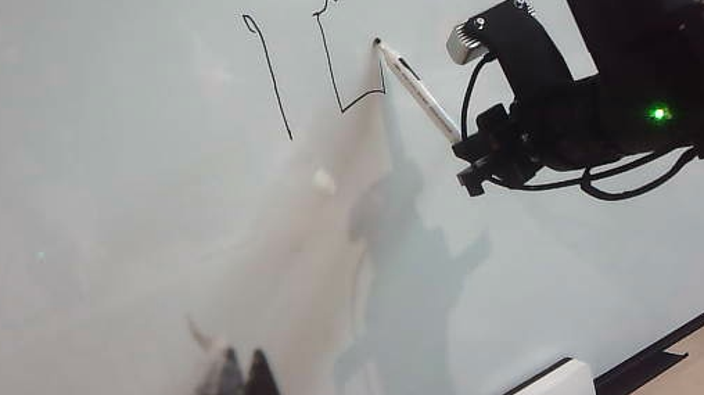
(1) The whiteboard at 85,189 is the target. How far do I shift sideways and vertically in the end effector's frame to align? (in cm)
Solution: 16.5 cm to the left and 21.0 cm down
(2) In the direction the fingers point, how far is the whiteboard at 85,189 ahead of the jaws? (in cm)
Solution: 34.4 cm
